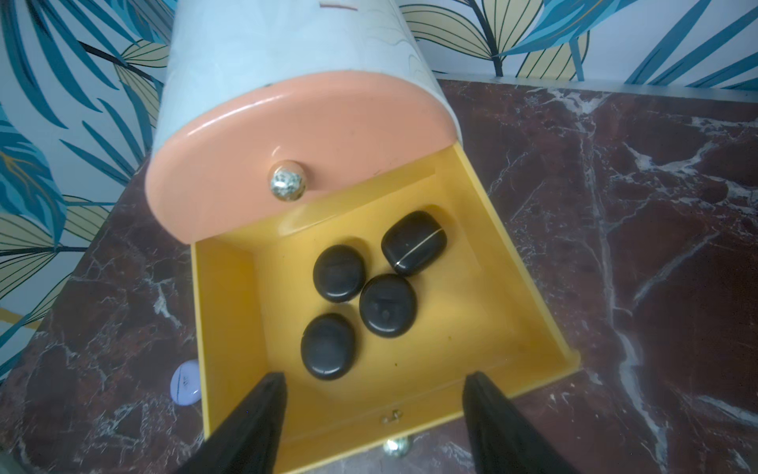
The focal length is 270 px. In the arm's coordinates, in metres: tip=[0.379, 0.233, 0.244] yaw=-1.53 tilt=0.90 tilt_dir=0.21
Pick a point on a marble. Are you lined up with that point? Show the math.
Marble: at (620, 180)
Spot straight below the gripper: (407, 372)
Gap right in the image ~ 0.254 m
Gap up in the image ~ 0.194 m
Image right, in the arm's axes = (cos(yaw), sin(yaw)) = (cos(-1.53), sin(-1.53)) = (0.041, -0.999)
Image up, in the arm's axes = (-sin(yaw), cos(yaw)) = (0.999, 0.041)
Move = gap right * image right + gap up * image up = 0.254 * (0.041, -0.999) + 0.194 * (0.999, 0.041) = (0.204, -0.246) m
Target = tip + move = (0.379, 0.233) + (0.204, -0.246) = (0.583, -0.013) m
Distance to move = sqrt(0.204**2 + (-0.246)**2) = 0.320 m
Lined up (within 0.02 m)? 0.320 >= 0.02, so no
